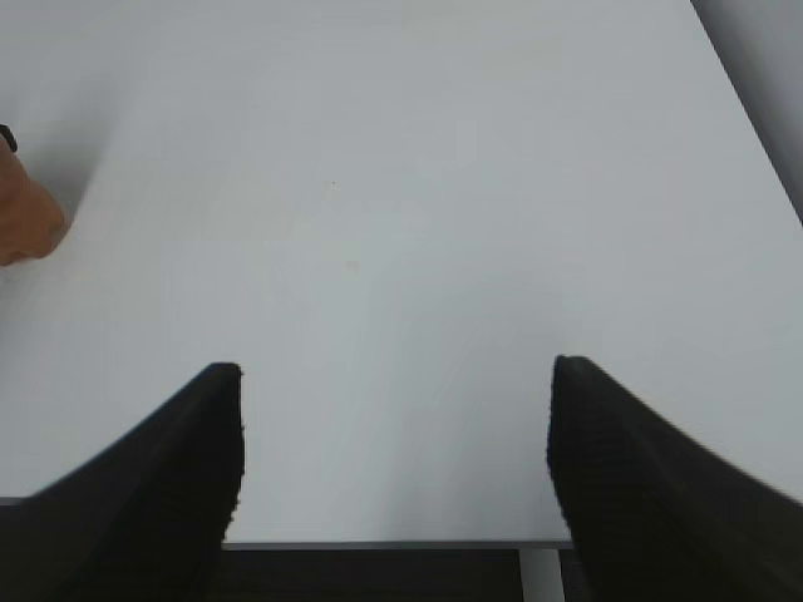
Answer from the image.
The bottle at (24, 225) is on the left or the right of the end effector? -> left
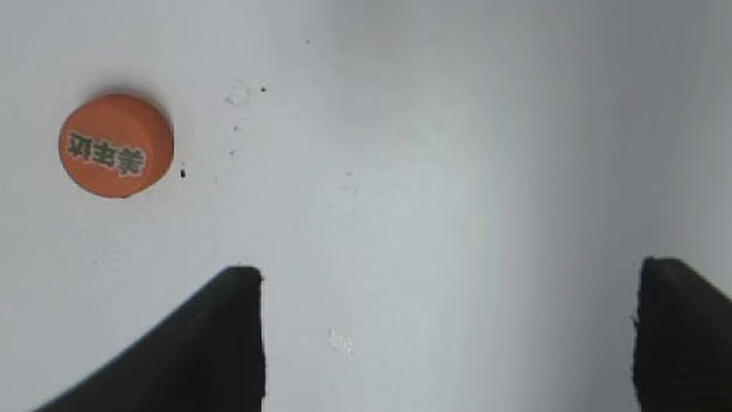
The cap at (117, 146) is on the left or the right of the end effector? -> left
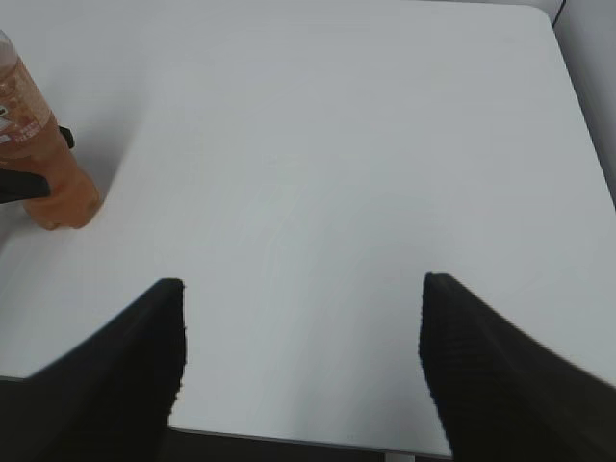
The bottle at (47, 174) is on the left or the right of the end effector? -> left
